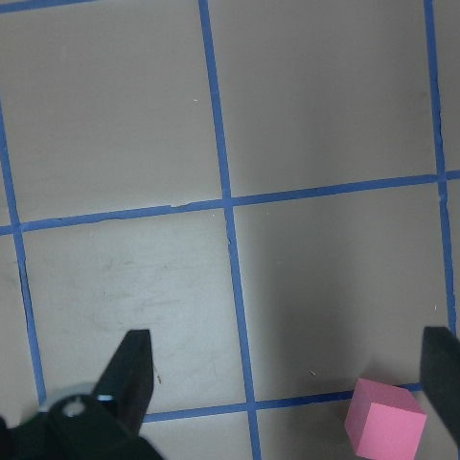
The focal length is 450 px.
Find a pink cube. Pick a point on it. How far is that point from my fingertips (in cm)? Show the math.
Where the fingertips would meet: at (286, 337), depth ≈ 15.9 cm
Pink cube: at (385, 417), depth ≈ 45.3 cm
Ahead = object depth - fingertip depth = 45.3 - 15.9 = 29.4 cm
Right of the fingertips ≈ 12.2 cm
Down from the fingertips ≈ 15.3 cm
Total distance = sqrt(ahead^2 + right^2 + down^2) = sqrt(29.4^2 + 12.2^2 + 15.3^2) = 35.3 cm
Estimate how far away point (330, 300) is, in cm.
50.6
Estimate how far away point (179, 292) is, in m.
0.51
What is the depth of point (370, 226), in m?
0.50
